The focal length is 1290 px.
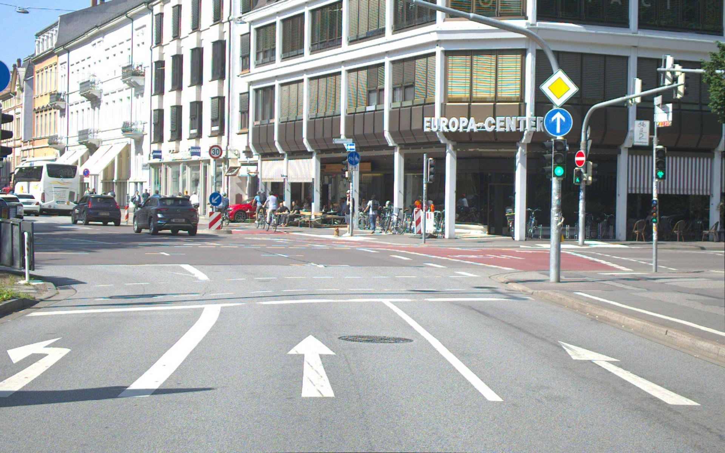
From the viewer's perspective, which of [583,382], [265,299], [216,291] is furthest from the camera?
[216,291]

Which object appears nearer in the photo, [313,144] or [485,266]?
[485,266]

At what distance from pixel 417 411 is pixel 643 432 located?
65.3 inches

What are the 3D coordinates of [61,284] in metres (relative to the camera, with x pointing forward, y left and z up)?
(24.55, 5.66, -1.18)

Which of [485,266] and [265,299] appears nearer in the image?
[265,299]

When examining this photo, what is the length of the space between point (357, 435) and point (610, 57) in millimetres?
43756

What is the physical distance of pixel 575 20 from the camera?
163ft

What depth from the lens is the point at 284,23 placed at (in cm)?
6813

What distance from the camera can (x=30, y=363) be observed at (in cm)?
1270

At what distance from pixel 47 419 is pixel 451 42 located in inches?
1665

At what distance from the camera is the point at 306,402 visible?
9986 millimetres

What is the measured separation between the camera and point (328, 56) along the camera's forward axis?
60.9 metres

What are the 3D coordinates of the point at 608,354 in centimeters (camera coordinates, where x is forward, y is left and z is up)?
(1424, -273, -145)

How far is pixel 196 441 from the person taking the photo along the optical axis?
8319 mm

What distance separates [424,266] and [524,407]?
21.5m

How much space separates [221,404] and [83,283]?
15967 millimetres

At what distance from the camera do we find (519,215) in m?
50.0

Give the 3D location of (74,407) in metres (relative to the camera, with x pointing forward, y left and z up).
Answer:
(9.84, 2.17, -1.40)

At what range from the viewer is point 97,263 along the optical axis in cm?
2986

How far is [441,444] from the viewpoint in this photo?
27.3 ft

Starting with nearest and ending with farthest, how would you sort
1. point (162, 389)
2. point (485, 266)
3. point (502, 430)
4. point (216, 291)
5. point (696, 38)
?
point (502, 430) < point (162, 389) < point (216, 291) < point (485, 266) < point (696, 38)

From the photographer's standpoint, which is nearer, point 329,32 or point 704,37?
point 704,37

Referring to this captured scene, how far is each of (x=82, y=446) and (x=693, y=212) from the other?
51.0m
